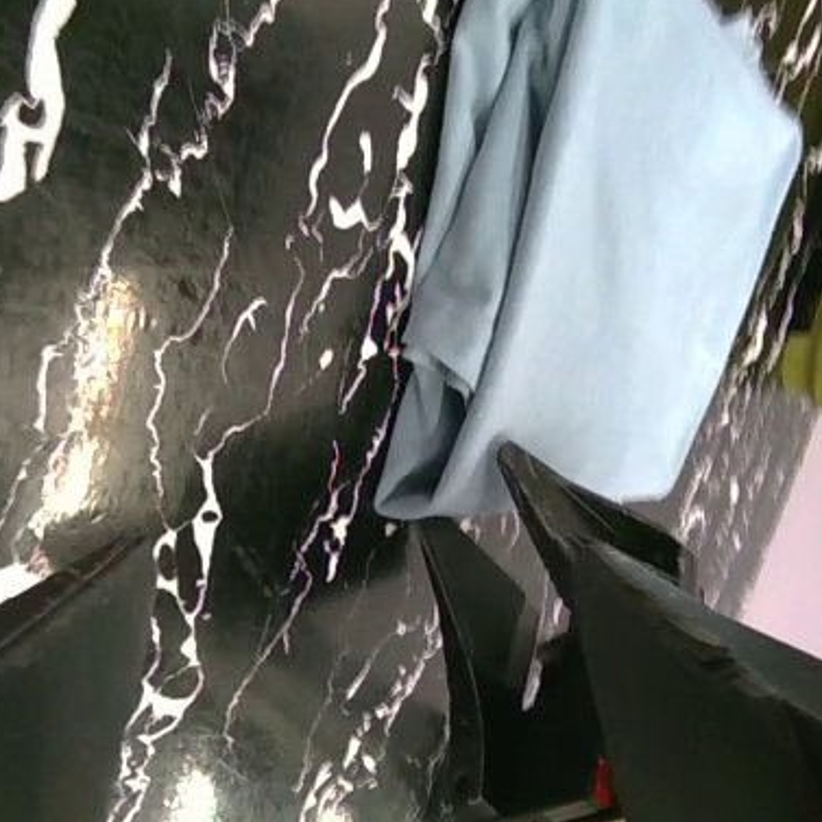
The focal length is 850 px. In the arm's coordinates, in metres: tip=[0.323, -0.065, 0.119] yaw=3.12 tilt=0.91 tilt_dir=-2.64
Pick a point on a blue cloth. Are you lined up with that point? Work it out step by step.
Blue cloth: at (620, 155)
Spot straight below the gripper: (40, 390)
Gap right in the image ≈ 0.236 m
Gap up in the image ≈ 0.040 m
Image right, in the arm's axes = (cos(yaw), sin(yaw)) = (cos(3.12), sin(3.12)) = (-1.000, 0.022)
Image up, in the arm's axes = (-sin(yaw), cos(yaw)) = (-0.022, -1.000)
Move = gap right × image right + gap up × image up = 0.236 × (-1.000, 0.022) + 0.040 × (-0.022, -1.000) = (-0.237, -0.035) m
Goal = tip + move = (0.323, -0.065) + (-0.237, -0.035) = (0.086, -0.100) m
Distance to move = √((-0.237)² + (-0.035)²) = 0.240 m
Lined up (within 0.02 m)? 0.240 ≥ 0.02, so no
